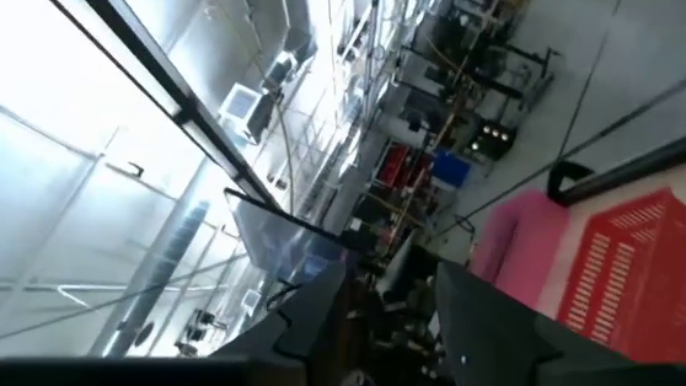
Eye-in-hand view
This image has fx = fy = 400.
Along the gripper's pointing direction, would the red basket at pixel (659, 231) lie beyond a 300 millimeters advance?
Nope.

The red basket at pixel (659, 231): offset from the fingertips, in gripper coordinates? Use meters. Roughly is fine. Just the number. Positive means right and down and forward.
[+0.24, +0.07, +0.20]

